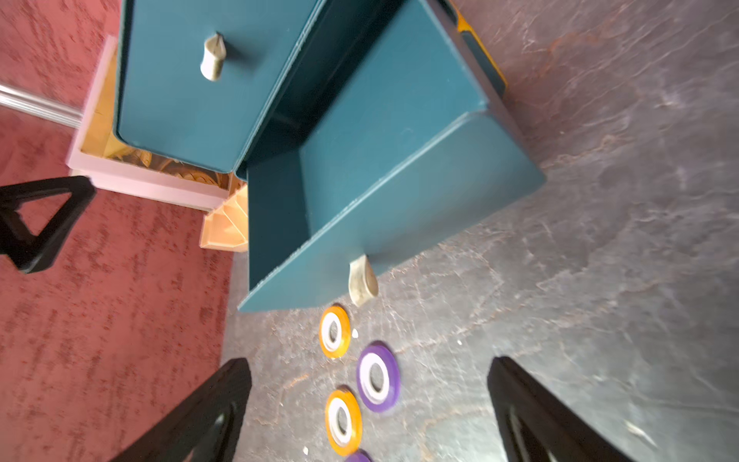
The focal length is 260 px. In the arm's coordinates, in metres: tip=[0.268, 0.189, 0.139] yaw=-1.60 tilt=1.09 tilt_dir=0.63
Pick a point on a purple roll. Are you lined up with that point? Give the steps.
Purple roll: pixel (378, 400)
Going straight down, the gripper lands at: (511, 349)
Gap right in the image ≈ -0.124 m
Gap up in the image ≈ -0.051 m
Image right, in the arm's axes = (cos(yaw), sin(yaw)) = (cos(-1.60), sin(-1.60)) = (-0.029, -1.000)
Image up, in the arm's axes = (-sin(yaw), cos(yaw)) = (1.000, -0.029)
Move = gap right × image right + gap up × image up = -0.124 × (-0.029, -1.000) + (-0.051) × (1.000, -0.029) = (-0.047, 0.125) m
Goal = tip + move = (0.268, 0.189) + (-0.047, 0.125) = (0.221, 0.314) m
Length of the move = √((-0.047)² + 0.125²) = 0.134 m
Lined up (within 0.02 m)? 0.134 ≥ 0.02, so no
